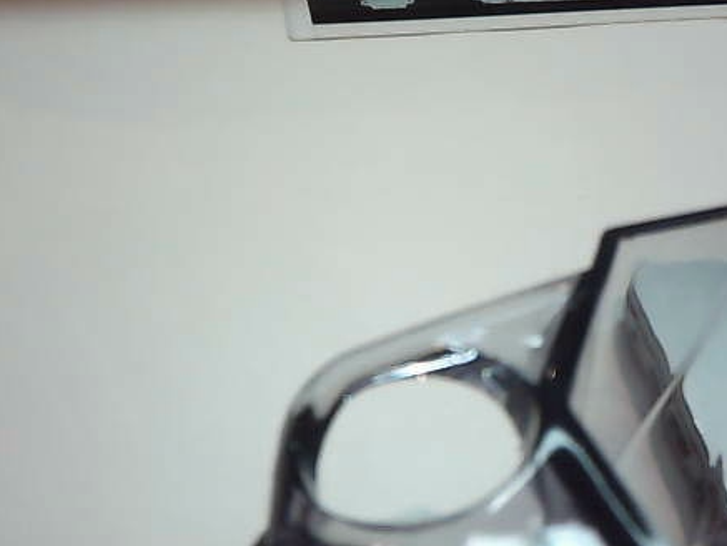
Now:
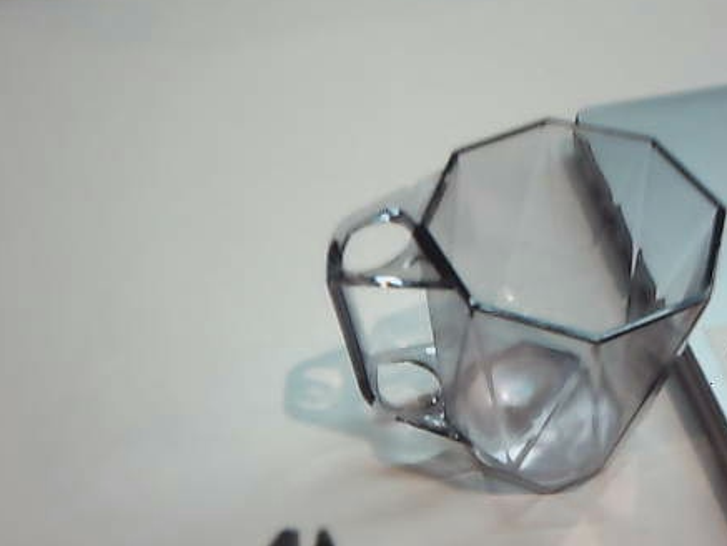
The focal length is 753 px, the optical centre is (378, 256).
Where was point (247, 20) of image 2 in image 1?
[209, 87]
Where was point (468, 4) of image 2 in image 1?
[471, 97]
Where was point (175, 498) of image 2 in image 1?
out of view
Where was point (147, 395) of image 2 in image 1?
out of view
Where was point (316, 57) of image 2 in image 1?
[288, 142]
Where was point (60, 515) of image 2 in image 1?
out of view
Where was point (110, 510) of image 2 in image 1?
out of view
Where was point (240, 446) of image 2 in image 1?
out of view
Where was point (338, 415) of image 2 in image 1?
out of view
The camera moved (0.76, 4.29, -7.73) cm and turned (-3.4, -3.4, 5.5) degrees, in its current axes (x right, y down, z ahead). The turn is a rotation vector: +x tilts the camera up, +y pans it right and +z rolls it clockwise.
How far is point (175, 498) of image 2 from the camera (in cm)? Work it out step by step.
Same point in image 1: out of view, so can't triangulate
Depth: about 27.1 cm
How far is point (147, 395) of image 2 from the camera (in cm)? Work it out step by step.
Same point in image 1: out of view, so can't triangulate
Depth: about 29.9 cm
